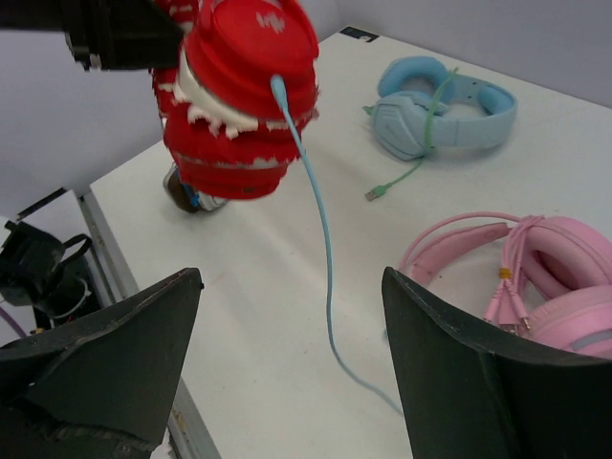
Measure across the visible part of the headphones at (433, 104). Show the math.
Actual size ≈ 20.5 cm
Edges: (372, 114), (510, 93)
Size in pixels = √((510 − 372)² + (114 − 93)²) = 140 px
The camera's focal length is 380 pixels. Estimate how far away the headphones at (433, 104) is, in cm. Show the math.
Distance = focal length × actual size ÷ size in pixels = 380 × 20.5 ÷ 140 = 55.6 cm
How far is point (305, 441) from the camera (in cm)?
37.6
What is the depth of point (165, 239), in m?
0.60
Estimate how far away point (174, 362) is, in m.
0.12
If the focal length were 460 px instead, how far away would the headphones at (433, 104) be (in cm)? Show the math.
Distance = focal length × actual size ÷ size in pixels = 460 × 20.5 ÷ 140 = 67.4 cm
